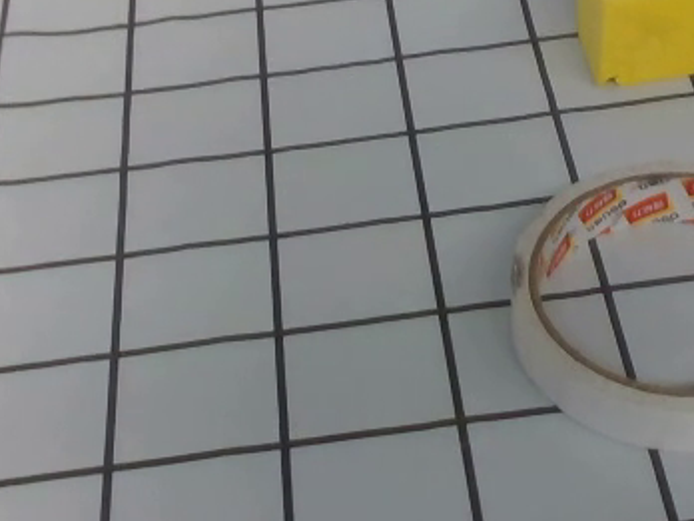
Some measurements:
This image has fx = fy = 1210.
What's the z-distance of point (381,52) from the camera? 46.5 centimetres
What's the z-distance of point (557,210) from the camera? 36.7 centimetres
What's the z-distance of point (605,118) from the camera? 42.4 centimetres
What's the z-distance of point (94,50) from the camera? 48.7 centimetres
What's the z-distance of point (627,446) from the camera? 32.5 centimetres
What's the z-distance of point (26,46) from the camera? 49.2 centimetres
